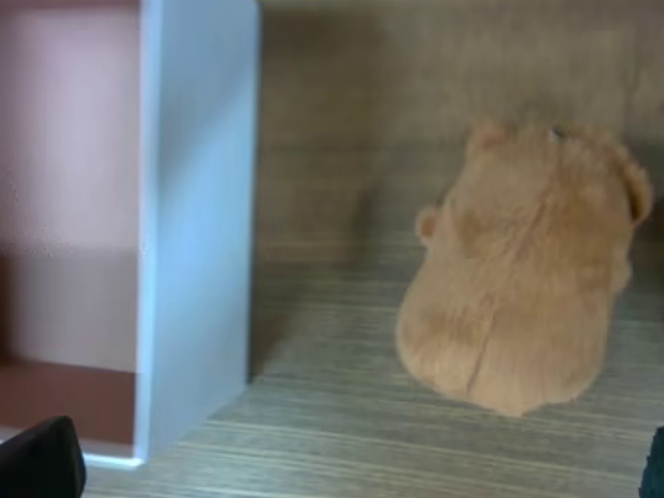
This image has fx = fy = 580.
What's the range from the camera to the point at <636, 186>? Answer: 20.2 centimetres
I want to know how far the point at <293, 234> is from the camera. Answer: 28.1 centimetres
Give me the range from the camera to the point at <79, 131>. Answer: 30.7 centimetres
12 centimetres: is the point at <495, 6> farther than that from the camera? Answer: yes
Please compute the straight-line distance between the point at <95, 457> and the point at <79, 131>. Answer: 17.2 centimetres
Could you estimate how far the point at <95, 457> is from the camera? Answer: 21.0 centimetres
